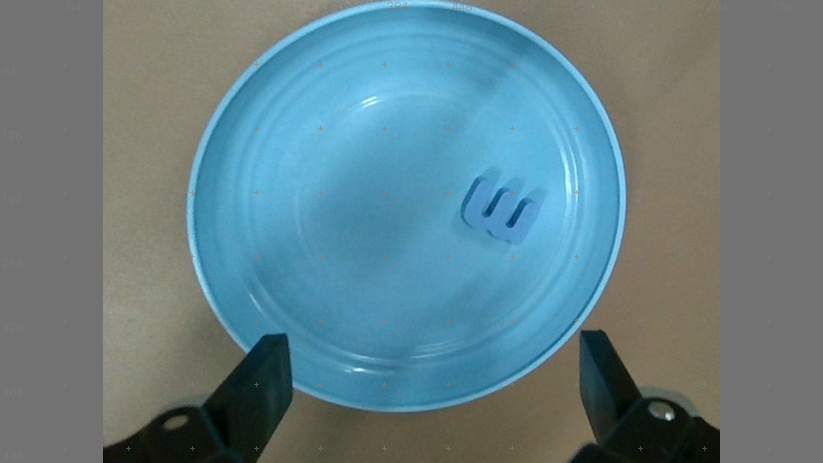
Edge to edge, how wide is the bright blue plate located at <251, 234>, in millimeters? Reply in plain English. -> The real-world width of the bright blue plate located at <251, 234> is close to 195 mm.
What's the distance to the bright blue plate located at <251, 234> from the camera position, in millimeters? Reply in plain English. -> The z-distance from the camera to the bright blue plate located at <251, 234> is 228 mm.
